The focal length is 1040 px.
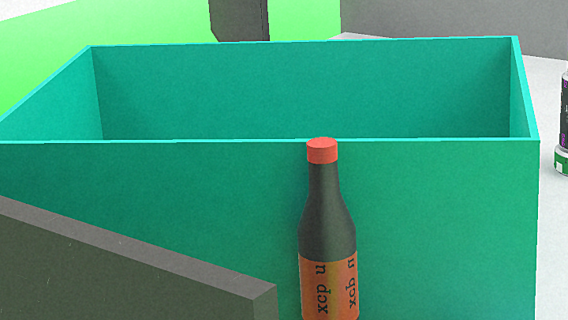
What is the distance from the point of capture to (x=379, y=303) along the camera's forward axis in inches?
43.77

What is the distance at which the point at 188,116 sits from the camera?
149.1 centimetres

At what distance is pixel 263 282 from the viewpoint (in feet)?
1.85

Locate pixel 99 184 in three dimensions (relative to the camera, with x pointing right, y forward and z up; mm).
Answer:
(-197, 1110, -26)

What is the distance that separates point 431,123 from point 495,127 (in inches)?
3.42

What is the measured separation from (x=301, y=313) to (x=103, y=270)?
0.53m

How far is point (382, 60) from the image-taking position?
1.42 meters

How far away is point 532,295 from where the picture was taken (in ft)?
3.55

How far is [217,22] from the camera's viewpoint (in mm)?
2010

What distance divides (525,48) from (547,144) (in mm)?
508

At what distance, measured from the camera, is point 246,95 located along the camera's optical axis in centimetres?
146.6

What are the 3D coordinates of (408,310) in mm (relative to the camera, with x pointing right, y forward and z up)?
(133, 1110, -161)

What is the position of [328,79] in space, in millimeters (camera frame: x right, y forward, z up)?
(62, 1439, 111)

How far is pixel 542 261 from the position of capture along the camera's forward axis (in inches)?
49.32

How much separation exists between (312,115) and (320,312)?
1.512 ft

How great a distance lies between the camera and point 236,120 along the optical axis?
1482mm
